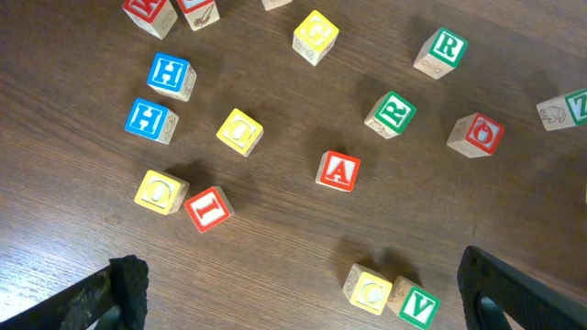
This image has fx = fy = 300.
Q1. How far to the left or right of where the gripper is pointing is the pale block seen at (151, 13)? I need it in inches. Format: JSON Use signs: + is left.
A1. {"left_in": 5.0}

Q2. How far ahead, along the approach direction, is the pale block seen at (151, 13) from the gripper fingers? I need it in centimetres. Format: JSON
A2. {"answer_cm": 22.4}

